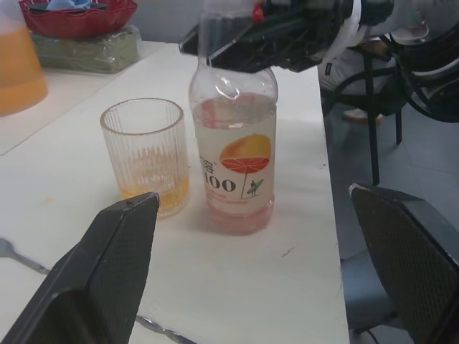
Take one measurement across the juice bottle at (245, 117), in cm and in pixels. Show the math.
Actual size ≈ 5.8 cm
Edges: (193, 117), (275, 117)
Size in the image = 275 − 193 = 82 px
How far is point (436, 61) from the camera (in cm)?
26.2
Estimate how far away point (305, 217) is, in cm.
27.1
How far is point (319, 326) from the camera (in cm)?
19.0
